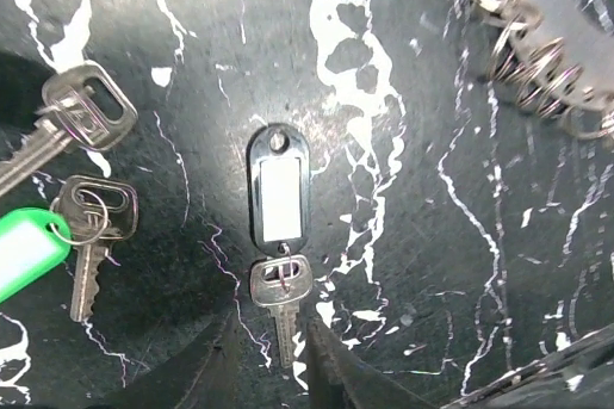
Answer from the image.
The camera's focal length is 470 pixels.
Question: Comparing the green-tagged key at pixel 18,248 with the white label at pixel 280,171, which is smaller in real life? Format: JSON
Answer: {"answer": "white label"}

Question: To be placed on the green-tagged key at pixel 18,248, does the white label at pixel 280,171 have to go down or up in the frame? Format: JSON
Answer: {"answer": "down"}

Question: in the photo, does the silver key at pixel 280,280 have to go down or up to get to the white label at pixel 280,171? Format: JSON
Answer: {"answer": "up"}

